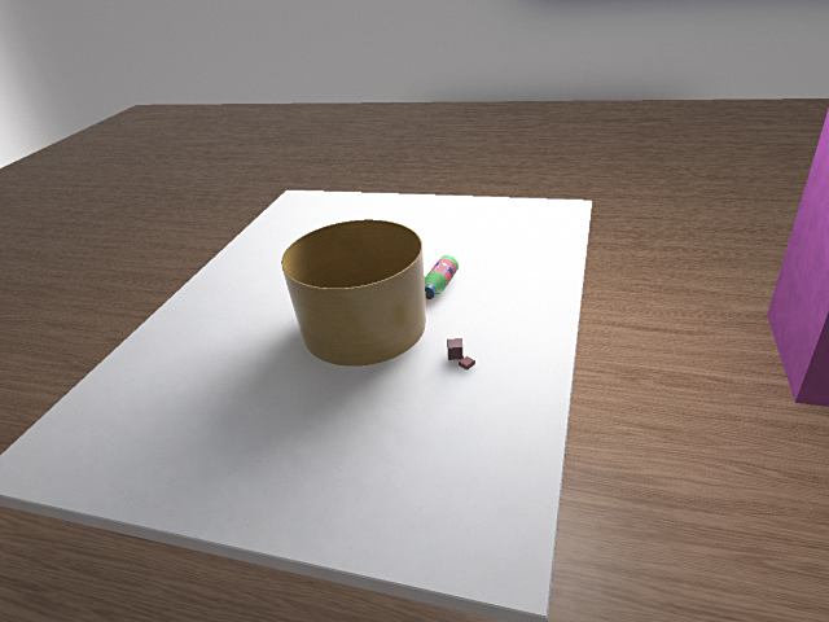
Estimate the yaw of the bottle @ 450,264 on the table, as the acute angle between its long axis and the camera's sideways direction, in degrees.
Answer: 66
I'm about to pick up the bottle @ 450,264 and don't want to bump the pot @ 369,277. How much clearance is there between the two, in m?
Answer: 0.013
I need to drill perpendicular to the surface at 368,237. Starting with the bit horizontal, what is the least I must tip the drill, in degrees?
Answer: 2
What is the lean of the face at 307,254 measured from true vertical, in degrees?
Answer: 2
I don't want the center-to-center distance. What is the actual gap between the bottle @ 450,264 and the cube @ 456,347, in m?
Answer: 0.157
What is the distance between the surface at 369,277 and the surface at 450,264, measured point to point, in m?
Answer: 0.172
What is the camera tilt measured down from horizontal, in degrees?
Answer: 34
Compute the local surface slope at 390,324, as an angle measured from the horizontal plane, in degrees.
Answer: 87
